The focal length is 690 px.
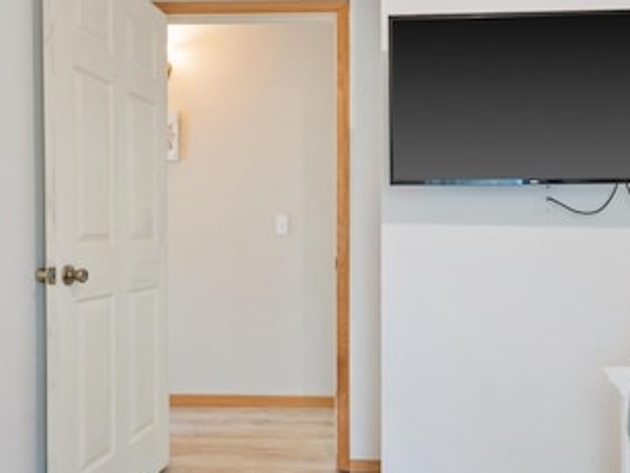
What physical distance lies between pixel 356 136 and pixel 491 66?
0.94m

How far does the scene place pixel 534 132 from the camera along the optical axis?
2227 millimetres

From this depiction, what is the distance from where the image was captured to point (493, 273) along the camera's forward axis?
2367mm

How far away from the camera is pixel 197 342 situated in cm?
427

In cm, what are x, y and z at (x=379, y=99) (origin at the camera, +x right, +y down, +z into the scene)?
(29, -60, 302)

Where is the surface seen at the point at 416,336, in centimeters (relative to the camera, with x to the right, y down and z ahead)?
(37, 36, 241)

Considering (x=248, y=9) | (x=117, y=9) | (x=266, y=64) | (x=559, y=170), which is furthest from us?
(x=266, y=64)

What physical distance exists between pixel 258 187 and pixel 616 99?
2424 millimetres

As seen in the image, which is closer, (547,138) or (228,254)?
(547,138)

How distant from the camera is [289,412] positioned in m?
4.04

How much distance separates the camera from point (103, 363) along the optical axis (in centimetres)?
255

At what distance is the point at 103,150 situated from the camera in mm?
2563

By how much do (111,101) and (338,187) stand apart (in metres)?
1.00

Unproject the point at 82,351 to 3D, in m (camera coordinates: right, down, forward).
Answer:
(-0.77, 0.39, 2.41)

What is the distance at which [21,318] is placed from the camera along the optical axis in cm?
226

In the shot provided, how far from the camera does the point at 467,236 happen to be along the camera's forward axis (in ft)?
7.83

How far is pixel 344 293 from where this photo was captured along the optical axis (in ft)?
10.1

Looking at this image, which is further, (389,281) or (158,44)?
(158,44)

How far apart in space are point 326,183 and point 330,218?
208 mm

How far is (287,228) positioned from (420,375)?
1915mm

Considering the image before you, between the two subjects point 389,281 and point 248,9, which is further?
point 248,9

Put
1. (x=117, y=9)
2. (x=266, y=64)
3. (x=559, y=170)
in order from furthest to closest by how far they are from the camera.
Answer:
(x=266, y=64) → (x=117, y=9) → (x=559, y=170)

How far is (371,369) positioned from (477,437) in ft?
2.49
